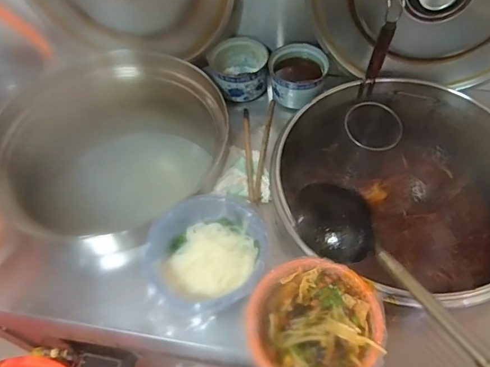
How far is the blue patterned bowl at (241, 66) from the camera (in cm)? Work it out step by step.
Edge pixels: (239, 36), (239, 104)
Actual span: about 14.2 cm
Span in pixels = 104 - 36 = 68 px
Focal length: about 430 px
Depth = focal length * actual span / span in pixels = 430 * 14.2 / 68 = 89.8 cm
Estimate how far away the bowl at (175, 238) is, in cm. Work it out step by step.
Edge pixels: (143, 253), (267, 253)
Actual span: about 19.2 cm
Span in pixels = 267 - 143 = 124 px
Depth = focal length * actual span / span in pixels = 430 * 19.2 / 124 = 66.6 cm
